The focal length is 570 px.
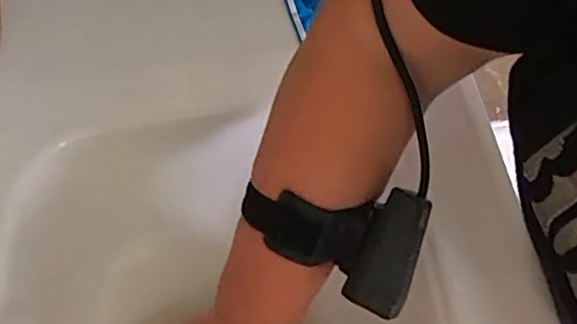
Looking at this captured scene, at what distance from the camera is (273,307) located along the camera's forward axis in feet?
1.112

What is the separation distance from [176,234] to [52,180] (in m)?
0.114

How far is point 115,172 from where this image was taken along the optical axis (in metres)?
0.464

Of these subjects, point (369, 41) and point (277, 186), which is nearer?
point (369, 41)

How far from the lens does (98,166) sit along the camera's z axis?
1.496 feet

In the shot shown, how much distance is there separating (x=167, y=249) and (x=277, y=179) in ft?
0.656

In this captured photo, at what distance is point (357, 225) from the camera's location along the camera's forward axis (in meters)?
0.333

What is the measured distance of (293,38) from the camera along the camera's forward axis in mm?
552

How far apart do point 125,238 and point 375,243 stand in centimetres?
23.5

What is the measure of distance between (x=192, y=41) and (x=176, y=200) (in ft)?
0.496

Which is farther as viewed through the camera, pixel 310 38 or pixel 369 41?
pixel 310 38

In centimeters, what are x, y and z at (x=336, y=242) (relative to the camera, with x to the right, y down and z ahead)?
(2.7, 4.4, 33.3)

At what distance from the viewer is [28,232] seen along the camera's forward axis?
44.3 cm

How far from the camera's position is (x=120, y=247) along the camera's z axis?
1.573ft

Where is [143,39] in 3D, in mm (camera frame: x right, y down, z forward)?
(-134, -114, 517)

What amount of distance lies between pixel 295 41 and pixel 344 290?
0.289 meters

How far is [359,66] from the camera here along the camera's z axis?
29.7 centimetres

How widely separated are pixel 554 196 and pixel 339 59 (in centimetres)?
12.3

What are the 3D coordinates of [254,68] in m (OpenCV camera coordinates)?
(-0.034, -0.093, 0.558)

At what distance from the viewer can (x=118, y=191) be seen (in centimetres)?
47.1
